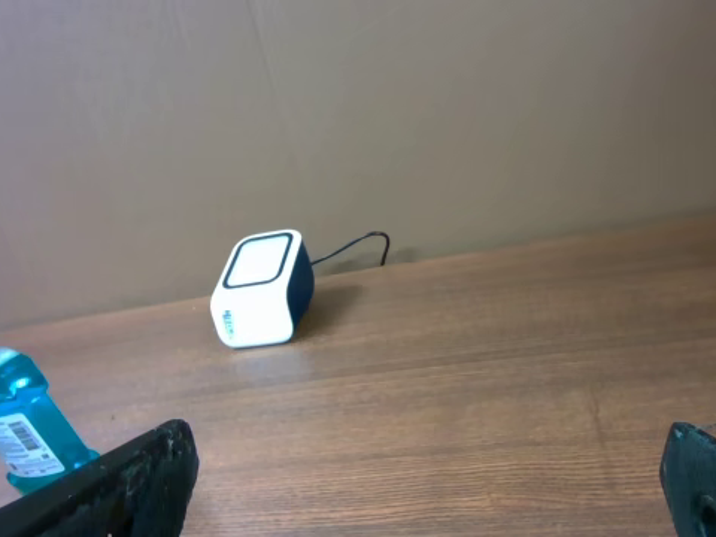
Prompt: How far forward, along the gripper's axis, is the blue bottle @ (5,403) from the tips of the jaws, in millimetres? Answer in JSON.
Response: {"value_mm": 172}

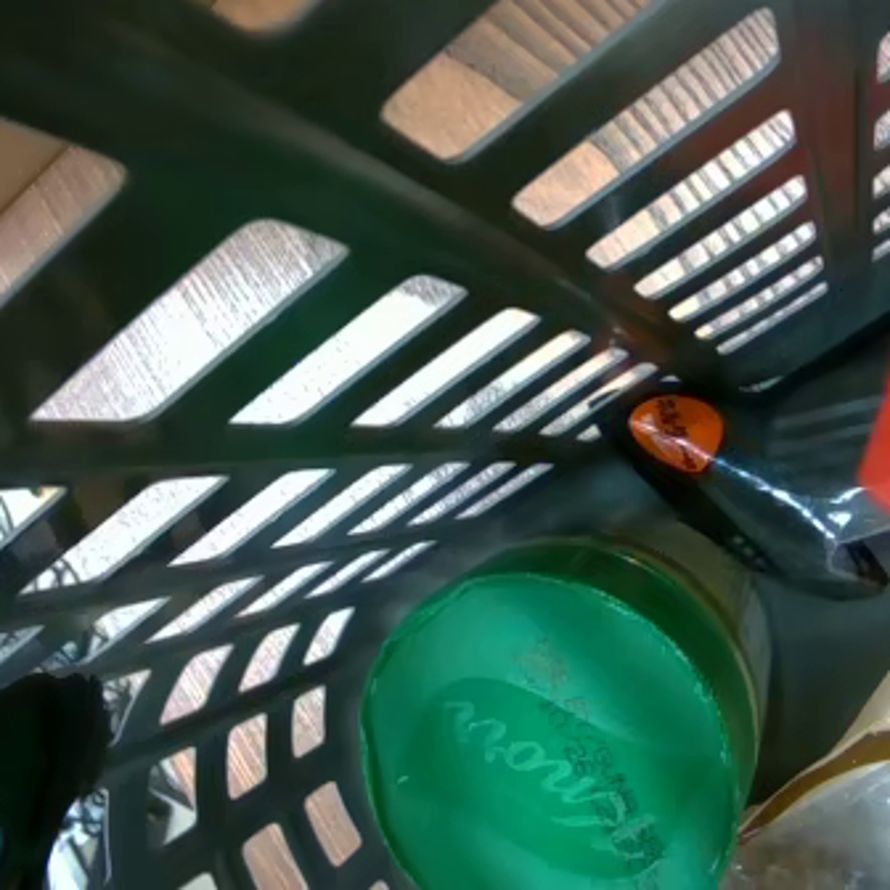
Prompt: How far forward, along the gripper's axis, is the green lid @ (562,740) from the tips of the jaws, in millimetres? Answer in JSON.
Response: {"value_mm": 29}

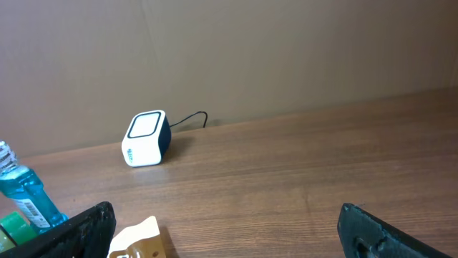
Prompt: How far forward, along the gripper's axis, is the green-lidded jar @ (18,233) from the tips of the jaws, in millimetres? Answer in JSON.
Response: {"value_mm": 161}

